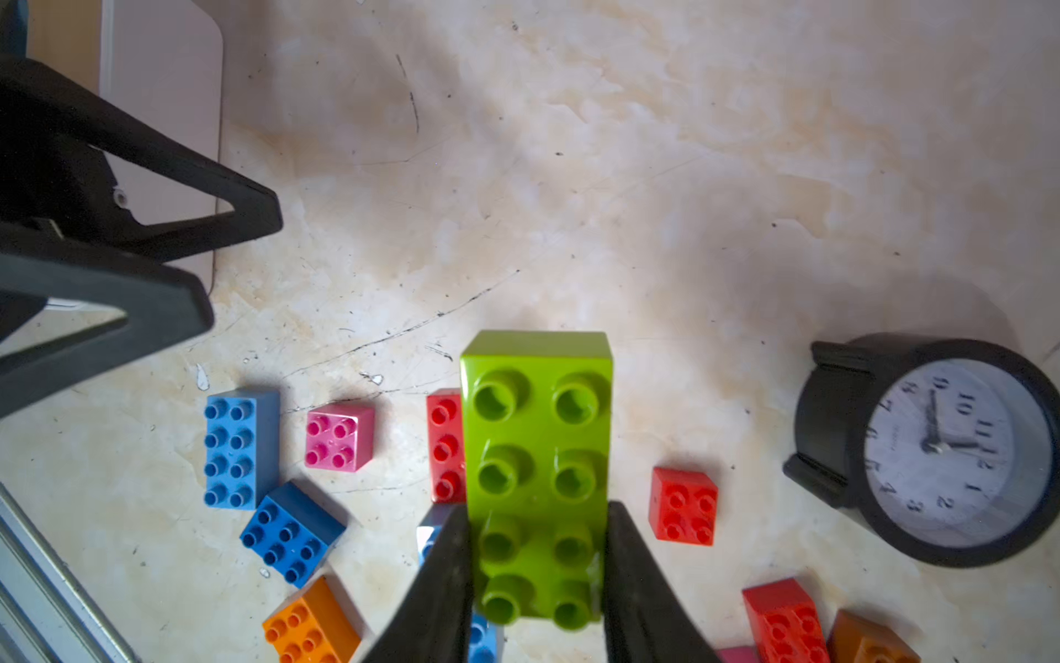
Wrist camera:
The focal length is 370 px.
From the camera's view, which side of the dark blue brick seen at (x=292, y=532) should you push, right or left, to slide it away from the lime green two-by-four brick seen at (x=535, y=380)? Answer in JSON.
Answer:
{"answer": "right"}
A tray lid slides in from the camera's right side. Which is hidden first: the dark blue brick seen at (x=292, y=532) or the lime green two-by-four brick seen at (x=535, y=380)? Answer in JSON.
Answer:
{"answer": "the lime green two-by-four brick"}
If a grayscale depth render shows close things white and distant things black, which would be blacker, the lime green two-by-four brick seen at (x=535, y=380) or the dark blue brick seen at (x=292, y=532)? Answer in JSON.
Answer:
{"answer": "the dark blue brick"}
